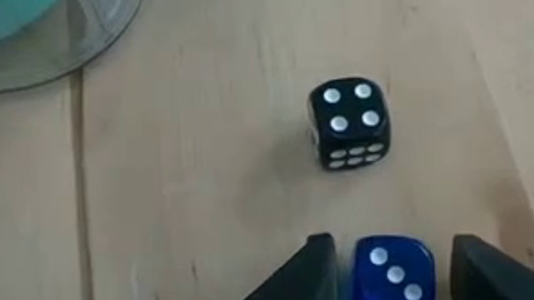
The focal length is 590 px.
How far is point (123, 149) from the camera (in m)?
0.117
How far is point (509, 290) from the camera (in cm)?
8.1
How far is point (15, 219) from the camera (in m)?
0.110
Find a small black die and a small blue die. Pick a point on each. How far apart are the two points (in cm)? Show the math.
Small black die: at (348, 107), depth: about 10.9 cm
Small blue die: at (393, 273), depth: about 10.1 cm
Difference in the image plane: about 3.0 cm
Depth difference = 10.9 - 10.1 = 0.8 cm
Straight-line distance = sqrt(difference in the image plane^2 + depth difference^2) = sqrt(3.0^2 + 0.8^2) = 3.1 cm
